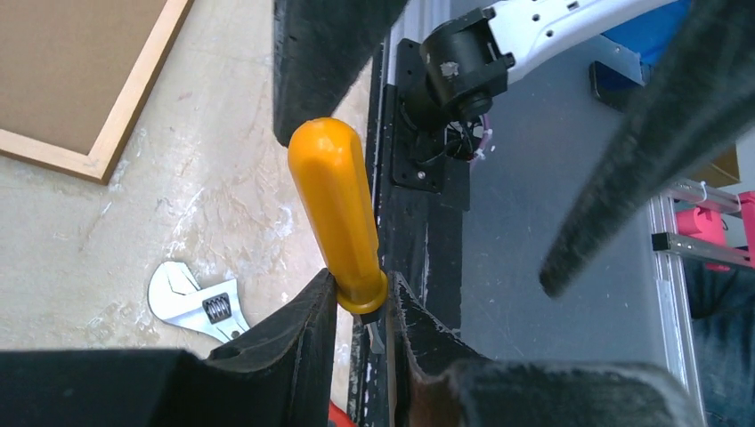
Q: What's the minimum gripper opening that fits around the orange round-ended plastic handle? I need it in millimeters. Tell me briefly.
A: 16 mm or so.
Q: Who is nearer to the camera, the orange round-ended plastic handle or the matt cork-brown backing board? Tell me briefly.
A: the orange round-ended plastic handle
